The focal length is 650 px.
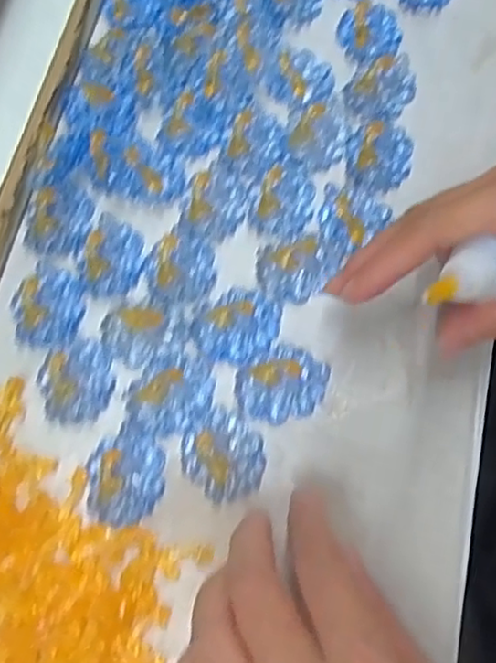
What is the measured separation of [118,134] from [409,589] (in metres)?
0.240

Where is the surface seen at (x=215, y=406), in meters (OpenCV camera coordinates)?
(-0.013, 0.030, 0.273)

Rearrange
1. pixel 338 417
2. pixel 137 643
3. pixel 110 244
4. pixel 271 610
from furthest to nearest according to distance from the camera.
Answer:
pixel 110 244 → pixel 338 417 → pixel 137 643 → pixel 271 610

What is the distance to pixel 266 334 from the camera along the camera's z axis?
11.02 inches

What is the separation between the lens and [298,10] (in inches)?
13.02

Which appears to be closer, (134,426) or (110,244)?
(134,426)

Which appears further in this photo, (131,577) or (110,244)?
(110,244)

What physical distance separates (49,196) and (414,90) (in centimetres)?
18.1

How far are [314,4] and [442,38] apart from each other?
6.9 cm

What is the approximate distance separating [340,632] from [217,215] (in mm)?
182

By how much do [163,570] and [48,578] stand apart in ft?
0.136

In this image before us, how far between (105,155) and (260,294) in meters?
0.101

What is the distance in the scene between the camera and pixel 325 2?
13.18 inches

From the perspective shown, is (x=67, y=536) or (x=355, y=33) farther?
(x=355, y=33)

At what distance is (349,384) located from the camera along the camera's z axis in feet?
0.893

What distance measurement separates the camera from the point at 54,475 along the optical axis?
27.2 cm

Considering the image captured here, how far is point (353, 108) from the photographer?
1.006 ft

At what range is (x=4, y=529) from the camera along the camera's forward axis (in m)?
0.260

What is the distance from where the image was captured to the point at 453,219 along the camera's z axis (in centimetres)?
22.0

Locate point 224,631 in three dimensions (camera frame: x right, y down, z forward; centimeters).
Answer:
(-0.7, 9.3, 20.7)

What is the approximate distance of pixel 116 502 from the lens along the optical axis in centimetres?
26.0

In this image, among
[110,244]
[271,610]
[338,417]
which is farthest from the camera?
[110,244]

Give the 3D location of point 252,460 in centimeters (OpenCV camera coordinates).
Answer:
(0.2, 5.1, 26.2)
